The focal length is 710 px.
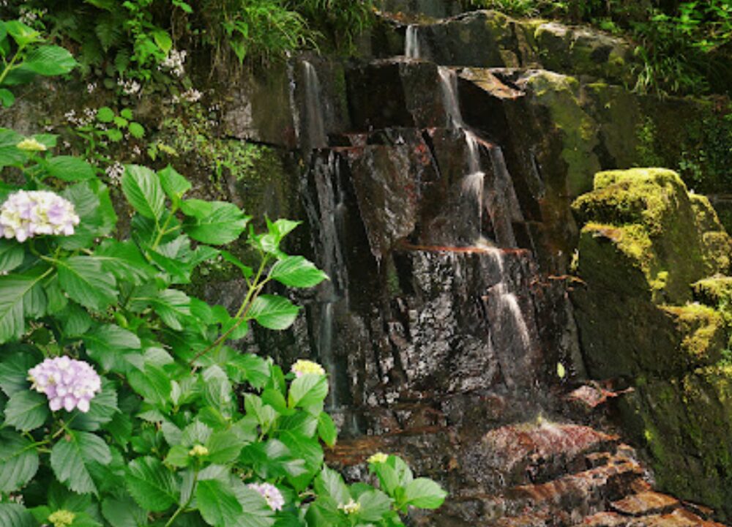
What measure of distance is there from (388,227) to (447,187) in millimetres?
900

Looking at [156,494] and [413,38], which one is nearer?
[156,494]

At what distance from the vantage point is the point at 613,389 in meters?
6.42

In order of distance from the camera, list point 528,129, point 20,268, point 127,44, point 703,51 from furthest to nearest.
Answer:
1. point 703,51
2. point 528,129
3. point 127,44
4. point 20,268

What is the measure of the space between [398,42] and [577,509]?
225 inches

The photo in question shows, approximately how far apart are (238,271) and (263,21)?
2191 mm

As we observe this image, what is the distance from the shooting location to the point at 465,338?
600 centimetres

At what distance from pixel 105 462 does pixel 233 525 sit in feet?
0.88

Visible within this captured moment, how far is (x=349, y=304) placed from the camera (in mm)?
5984

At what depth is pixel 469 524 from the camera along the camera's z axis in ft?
15.1

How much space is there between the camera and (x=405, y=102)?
7.09m

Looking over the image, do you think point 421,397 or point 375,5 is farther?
point 375,5

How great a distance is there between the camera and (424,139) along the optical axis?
6.68 meters

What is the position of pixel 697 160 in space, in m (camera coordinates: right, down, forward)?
(3.96, -1.23, 8.45)

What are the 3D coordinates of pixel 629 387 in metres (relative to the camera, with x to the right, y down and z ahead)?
(2.35, 1.11, 6.34)

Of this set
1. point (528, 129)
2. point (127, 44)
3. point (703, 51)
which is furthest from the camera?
point (703, 51)

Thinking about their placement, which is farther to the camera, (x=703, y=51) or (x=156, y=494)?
(x=703, y=51)

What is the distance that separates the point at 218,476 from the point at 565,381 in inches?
224

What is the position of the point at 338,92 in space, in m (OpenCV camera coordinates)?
(-0.28, -1.73, 7.17)

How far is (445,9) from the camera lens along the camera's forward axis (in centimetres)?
1026

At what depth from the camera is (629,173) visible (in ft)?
22.3

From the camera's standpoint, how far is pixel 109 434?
4.94 ft

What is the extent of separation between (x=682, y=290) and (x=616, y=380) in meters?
0.99
